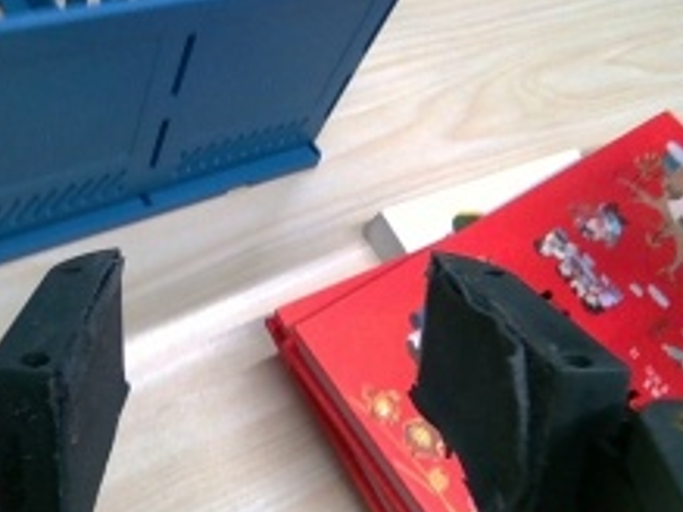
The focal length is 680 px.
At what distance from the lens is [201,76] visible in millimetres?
209

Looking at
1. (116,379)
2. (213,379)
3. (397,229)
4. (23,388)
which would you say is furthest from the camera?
(397,229)

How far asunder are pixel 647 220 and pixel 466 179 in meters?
0.076

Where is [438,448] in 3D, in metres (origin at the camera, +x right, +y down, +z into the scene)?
(0.027, 0.057, 0.206)

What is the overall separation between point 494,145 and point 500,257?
0.114 metres

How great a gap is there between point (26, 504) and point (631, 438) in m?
0.066

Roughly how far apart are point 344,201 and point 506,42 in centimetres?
18.0

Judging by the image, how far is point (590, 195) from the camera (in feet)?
0.982

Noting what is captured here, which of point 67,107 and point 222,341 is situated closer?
point 67,107

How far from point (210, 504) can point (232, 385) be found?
0.133 ft

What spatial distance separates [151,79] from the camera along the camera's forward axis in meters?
0.194

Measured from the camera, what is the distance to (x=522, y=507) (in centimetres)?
8.3

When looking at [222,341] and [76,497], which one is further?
[222,341]

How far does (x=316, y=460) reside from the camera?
22.6 cm

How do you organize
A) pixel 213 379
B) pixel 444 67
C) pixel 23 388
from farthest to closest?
pixel 444 67, pixel 213 379, pixel 23 388

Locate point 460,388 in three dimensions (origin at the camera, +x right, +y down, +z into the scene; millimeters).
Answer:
(15, 18, 96)

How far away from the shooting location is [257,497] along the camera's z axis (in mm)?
211

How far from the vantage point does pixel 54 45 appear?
6.29 inches

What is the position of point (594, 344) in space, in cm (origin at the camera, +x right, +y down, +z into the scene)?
(2.8, 1.0, 8.3)

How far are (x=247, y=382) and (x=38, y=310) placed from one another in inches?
6.07

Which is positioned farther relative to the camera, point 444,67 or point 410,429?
point 444,67

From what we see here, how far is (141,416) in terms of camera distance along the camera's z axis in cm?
20.8

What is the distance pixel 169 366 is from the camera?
0.221 meters
